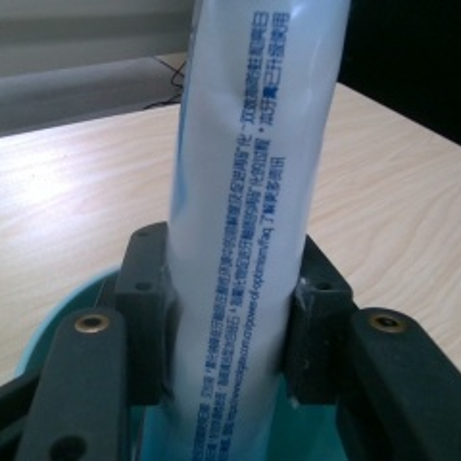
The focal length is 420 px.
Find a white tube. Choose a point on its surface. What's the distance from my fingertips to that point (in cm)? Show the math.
Where the fingertips would meet: at (212, 258), depth: about 11.4 cm
White tube: at (266, 43), depth: about 6.4 cm
Forward = object depth - fingertip depth = 6.4 - 11.4 = -5.0 cm
Right of the fingertips: about 0.4 cm
Down from the fingertips: about -3.6 cm
Distance = sqrt(forward^2 + right^2 + down^2) = sqrt((-5.0)^2 + 0.4^2 + (-3.6)^2) = 6.2 cm
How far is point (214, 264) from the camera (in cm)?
7.6
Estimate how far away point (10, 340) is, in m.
0.21
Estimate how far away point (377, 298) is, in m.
0.26
